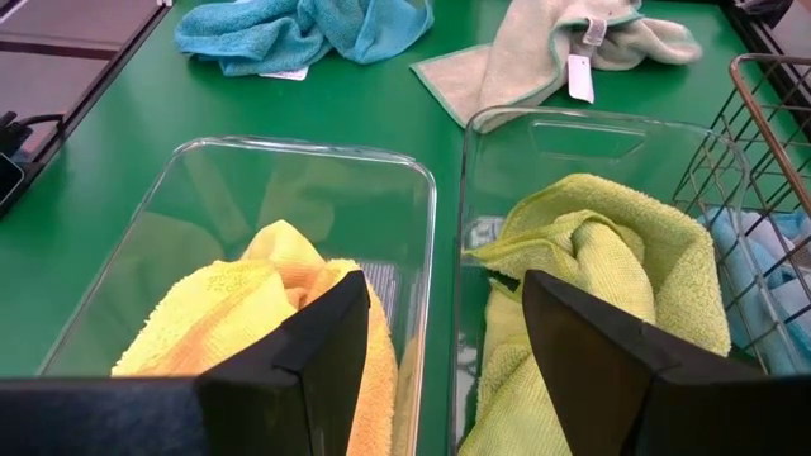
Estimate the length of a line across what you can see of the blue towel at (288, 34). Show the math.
Physical size ≈ 28.7 cm
Edges: (176, 42), (429, 25)
Size in the image = sqrt((429 - 176)^2 + (42 - 25)^2) = 254 px
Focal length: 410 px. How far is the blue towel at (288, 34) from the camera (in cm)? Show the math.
Depth = focal length * physical size / size in the image = 410 * 28.7 / 254 = 46.3 cm
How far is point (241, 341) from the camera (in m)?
0.17
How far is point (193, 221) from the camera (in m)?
0.27
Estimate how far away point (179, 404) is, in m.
0.03
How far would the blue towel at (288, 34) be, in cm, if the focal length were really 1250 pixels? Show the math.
Depth = focal length * physical size / size in the image = 1250 * 28.7 / 254 = 141.2 cm
